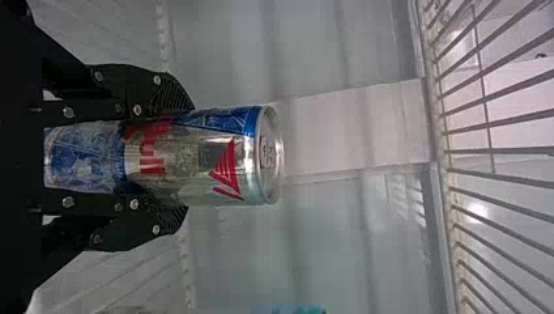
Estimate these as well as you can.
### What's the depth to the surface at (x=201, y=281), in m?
around 0.342 m

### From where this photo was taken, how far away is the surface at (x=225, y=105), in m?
around 0.337 m

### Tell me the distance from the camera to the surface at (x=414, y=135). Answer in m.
around 0.278 m

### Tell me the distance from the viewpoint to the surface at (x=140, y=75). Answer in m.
around 0.138 m

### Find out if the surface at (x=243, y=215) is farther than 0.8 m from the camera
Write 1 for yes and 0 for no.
0

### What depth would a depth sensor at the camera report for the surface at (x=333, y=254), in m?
around 0.315 m

